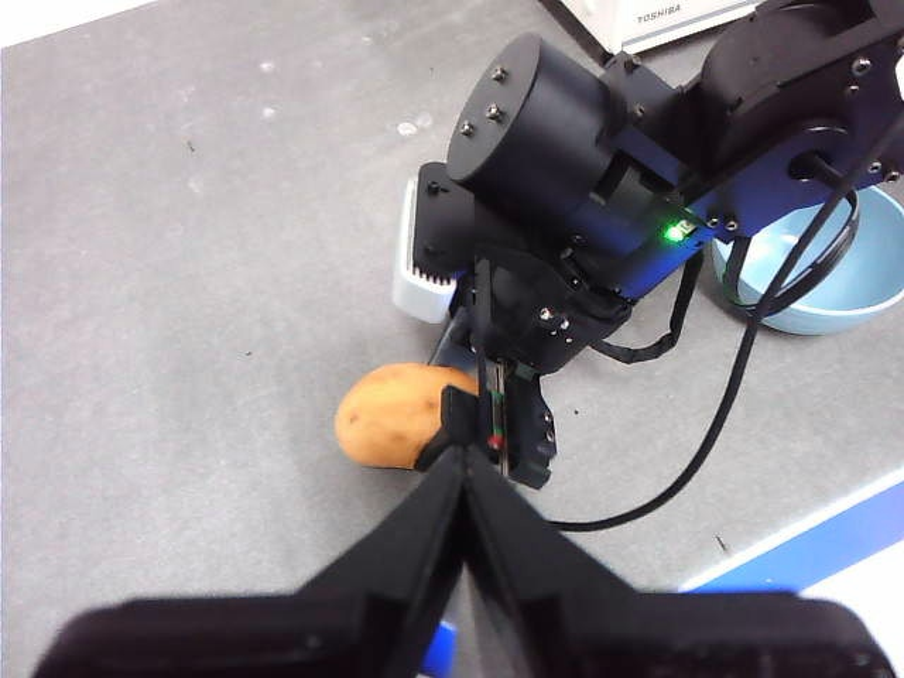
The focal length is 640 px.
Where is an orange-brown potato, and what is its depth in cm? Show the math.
Position in the image: (387, 417)
Edge pixels: (355, 459), (434, 366)
Span in the image = sqrt((434 - 355)^2 + (459 - 366)^2) = 122 px
Physical span: about 6.4 cm
Distance from the camera = focal length * physical span / span in the image = 640 * 6.4 / 122 = 33.6 cm
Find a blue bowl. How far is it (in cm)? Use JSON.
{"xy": [865, 286], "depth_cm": 41.1}
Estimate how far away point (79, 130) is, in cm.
60.0
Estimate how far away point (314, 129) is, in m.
0.573
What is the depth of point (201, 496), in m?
0.397
